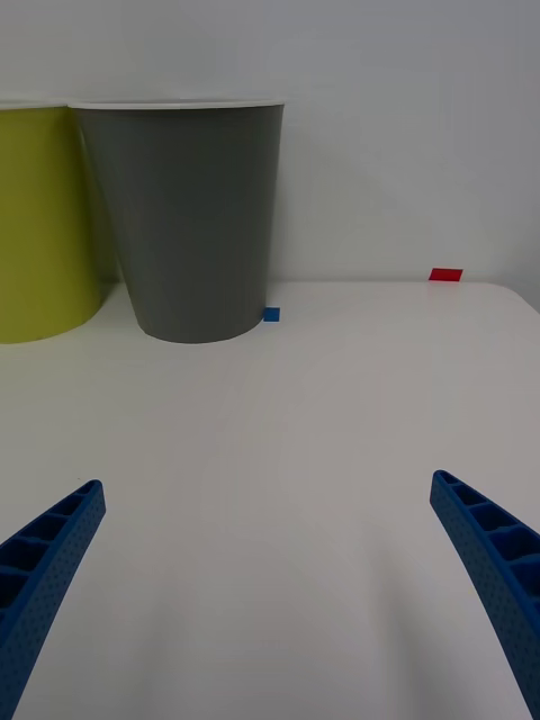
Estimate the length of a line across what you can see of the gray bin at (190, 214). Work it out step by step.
Real size ≈ 23.1 cm
Edge pixels: (176, 104), (176, 342)
Size in the image = 342 − 104 = 238 px
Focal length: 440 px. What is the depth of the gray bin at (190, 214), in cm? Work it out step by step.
Distance from the camera = focal length × real size ÷ size in the image = 440 × 23.1 ÷ 238 = 42.7 cm
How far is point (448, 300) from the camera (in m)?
0.569
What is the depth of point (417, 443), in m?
0.344
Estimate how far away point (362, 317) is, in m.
0.529
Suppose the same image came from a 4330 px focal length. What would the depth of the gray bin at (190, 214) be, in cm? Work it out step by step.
Distance from the camera = focal length × real size ÷ size in the image = 4330 × 23.1 ÷ 238 = 420.3 cm
